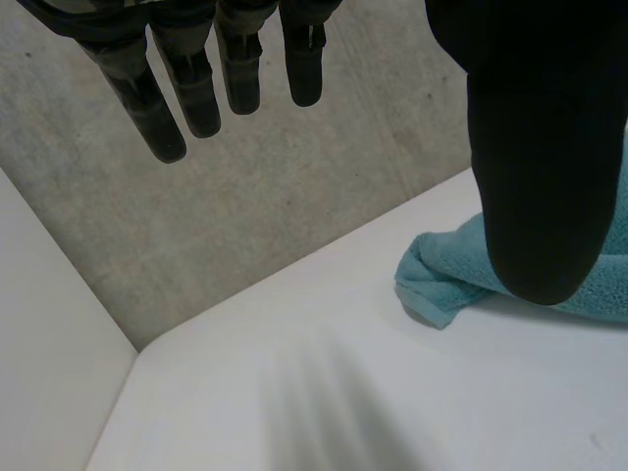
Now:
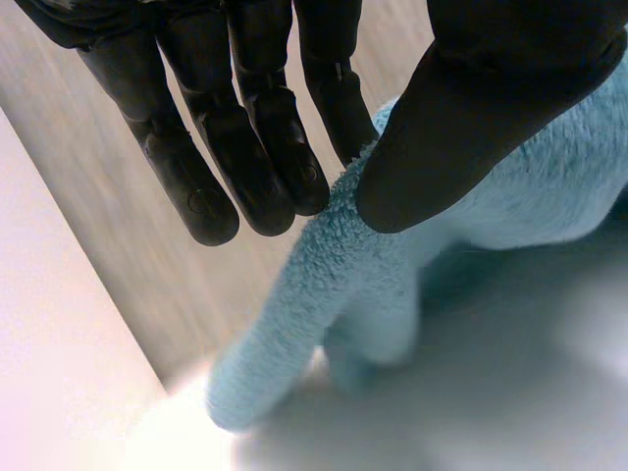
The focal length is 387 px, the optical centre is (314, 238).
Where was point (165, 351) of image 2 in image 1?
[133, 312]
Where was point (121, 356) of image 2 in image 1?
[87, 321]
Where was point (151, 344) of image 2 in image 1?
[117, 306]
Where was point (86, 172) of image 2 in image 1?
[25, 121]
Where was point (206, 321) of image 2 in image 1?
[175, 280]
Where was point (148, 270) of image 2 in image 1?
[108, 229]
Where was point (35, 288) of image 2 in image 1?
out of view
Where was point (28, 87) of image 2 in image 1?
out of view
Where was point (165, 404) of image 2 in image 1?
[139, 365]
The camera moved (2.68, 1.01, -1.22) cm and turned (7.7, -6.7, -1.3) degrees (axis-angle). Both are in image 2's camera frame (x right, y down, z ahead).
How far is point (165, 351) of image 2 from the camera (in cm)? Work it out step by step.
Match in image 1: (133, 312)
Lens distortion: small
Without the rotation = (133, 312) rotated by (-7.7, 6.7, 1.3) degrees = (178, 359)
Shift in x = 178 - 165 = 13 px
Pixels from centre = 178 - 314 = -136 px
Depth = (focal length · move right - pixels from centre · move ahead) / shift = (387 · 2.68 - (-136) · (-1.22)) / 13 = (1037.16 - 165.92) / 13 = 871.24 / 13 = 67.0 cm
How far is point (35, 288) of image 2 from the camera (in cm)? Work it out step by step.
Match in image 1: out of view, so can't triangulate
Estimated depth ≈ 50.0 cm
